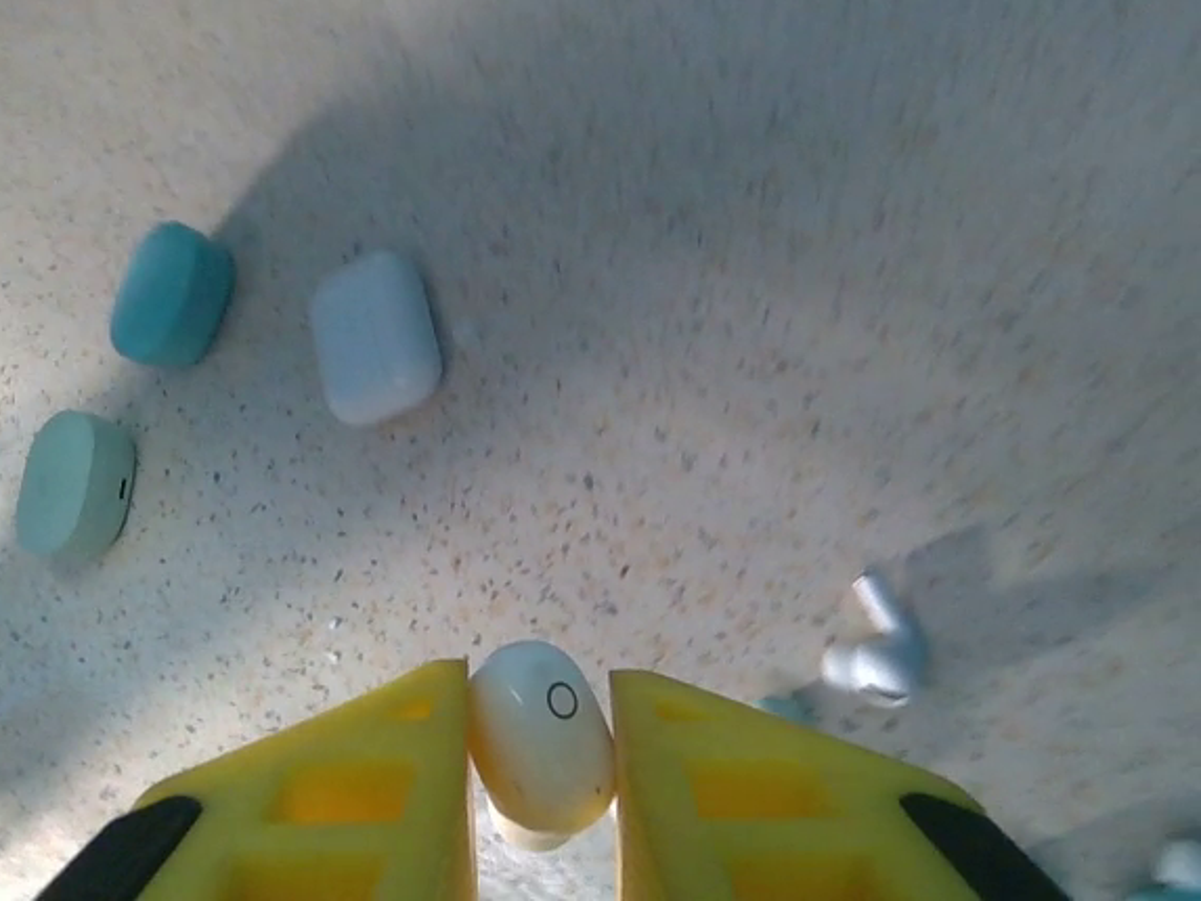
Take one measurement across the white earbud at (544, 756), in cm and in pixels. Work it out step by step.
Actual span ~ 2.1 cm
Edges: (507, 646), (572, 837)
Span in the image = sqrt((572 - 507)**2 + (837 - 646)**2) = 202 px
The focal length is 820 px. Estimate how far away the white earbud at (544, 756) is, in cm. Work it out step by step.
Depth = focal length * actual span / span in the image = 820 * 2.1 / 202 = 8.5 cm
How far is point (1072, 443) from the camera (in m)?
0.203
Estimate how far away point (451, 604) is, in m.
0.264
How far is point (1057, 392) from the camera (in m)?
0.207
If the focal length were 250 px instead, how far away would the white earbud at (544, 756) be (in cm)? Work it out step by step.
Depth = focal length * actual span / span in the image = 250 * 2.1 / 202 = 2.6 cm
